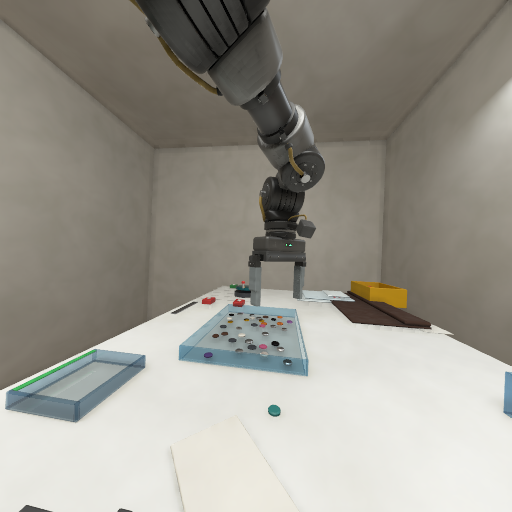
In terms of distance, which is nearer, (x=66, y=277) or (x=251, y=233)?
(x=66, y=277)

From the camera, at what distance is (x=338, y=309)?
1.22 meters

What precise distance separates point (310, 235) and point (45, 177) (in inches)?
90.54

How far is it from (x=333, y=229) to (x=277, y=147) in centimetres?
245.2

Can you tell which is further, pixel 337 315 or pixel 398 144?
pixel 398 144

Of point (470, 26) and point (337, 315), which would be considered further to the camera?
point (470, 26)

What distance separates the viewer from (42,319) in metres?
1.62

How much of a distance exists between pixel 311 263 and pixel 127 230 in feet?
7.82

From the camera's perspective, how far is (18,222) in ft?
4.75

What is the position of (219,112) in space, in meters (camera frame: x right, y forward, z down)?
(-0.392, 2.095, -1.540)

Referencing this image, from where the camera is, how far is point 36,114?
5.006 ft

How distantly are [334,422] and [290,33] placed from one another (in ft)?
6.79

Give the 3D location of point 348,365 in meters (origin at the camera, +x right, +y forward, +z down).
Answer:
(0.277, 0.584, 0.328)

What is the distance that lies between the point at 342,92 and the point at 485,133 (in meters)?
1.12

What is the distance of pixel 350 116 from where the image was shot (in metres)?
2.07

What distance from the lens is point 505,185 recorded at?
1.09 metres

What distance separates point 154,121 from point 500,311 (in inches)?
133.51

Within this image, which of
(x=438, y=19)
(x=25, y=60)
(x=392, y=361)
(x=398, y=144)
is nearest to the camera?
(x=392, y=361)

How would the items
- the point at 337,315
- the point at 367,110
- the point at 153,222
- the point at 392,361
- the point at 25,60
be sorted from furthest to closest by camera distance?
the point at 153,222
the point at 367,110
the point at 25,60
the point at 337,315
the point at 392,361

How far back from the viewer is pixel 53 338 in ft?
5.59

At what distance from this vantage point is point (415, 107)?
1.91 meters

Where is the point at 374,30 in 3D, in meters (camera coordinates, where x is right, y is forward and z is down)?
(0.784, 1.291, -1.491)

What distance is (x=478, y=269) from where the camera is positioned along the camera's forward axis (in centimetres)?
122.4
